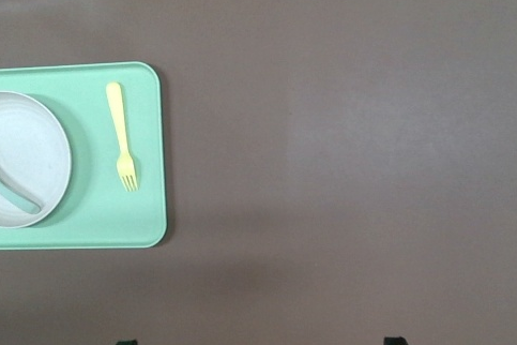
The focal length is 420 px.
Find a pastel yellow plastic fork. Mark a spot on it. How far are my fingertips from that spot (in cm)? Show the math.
Where the fingertips would meet: at (262, 344), depth ~ 16.4 cm
Pastel yellow plastic fork: at (113, 94), depth ~ 59.1 cm
Ahead = object depth - fingertip depth = 59.1 - 16.4 = 42.7 cm
Right of the fingertips ~ -24.1 cm
Down from the fingertips ~ -20.1 cm
Distance = sqrt(ahead**2 + right**2 + down**2) = sqrt(42.7**2 + (-24.1)**2 + (-20.1)**2) = 53.0 cm
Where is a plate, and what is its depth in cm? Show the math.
Location: (6, 126)
Opposite edges: (8, 91), (8, 227)
Size in the image = 227 - 91 = 136 px
Real size ~ 19.6 cm
Distance = focal length * real size / size in the image = 420 * 19.6 / 136 = 60.5 cm
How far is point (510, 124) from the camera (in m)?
0.551
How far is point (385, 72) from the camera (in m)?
0.561
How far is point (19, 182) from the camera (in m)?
0.611
